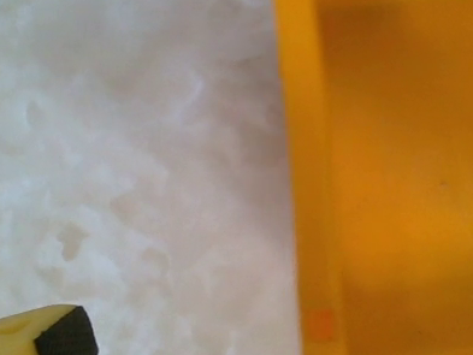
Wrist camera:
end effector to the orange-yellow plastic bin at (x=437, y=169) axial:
0.100 m
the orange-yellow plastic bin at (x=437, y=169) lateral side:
Right
